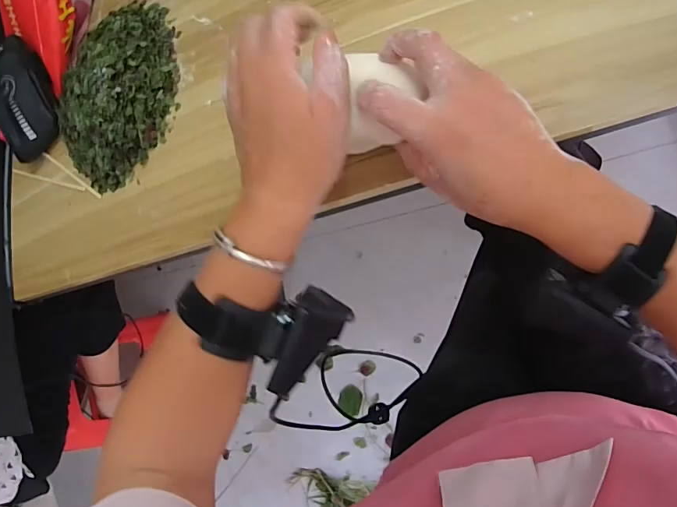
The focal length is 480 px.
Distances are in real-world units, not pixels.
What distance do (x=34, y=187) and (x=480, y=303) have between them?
1.828 feet

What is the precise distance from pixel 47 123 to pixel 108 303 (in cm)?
62.9

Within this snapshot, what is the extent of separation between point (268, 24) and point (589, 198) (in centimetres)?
21.8

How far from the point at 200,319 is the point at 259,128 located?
0.119 metres

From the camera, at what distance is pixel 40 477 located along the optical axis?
2.563 feet

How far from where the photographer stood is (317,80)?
0.860 feet

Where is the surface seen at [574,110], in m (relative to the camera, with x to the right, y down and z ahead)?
(0.164, -0.097, 0.296)

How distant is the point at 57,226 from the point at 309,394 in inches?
30.15

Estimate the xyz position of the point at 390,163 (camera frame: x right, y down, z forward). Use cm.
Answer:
(3.8, -6.6, 34.7)

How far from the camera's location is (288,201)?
0.278m

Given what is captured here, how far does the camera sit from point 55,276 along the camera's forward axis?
0.488 meters

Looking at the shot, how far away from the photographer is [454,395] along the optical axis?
495 mm

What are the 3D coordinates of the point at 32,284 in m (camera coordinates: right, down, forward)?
(-0.379, 0.048, 0.508)

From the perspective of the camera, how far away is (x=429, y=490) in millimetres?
263

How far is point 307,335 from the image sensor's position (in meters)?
0.307

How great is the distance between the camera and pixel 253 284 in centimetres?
28.6

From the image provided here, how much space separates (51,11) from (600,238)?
57.5 centimetres

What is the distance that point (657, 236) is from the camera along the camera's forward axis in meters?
0.241
